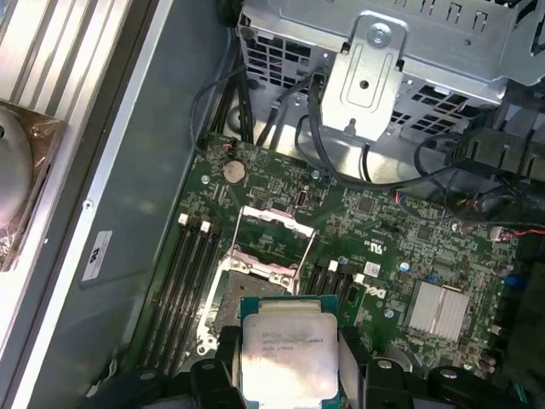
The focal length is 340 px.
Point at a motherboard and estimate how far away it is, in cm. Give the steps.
Location: (417, 283)
Edges: (164, 245), (491, 347)
Span in the image = √((491 − 164)² + (347 − 245)²) = 343 px
Actual span ≈ 30.6 cm
Depth = focal length × actual span ÷ span in the image = 340 × 30.6 ÷ 343 = 30.3 cm
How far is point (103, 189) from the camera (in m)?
0.161
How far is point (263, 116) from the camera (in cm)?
33.1
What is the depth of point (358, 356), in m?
0.122
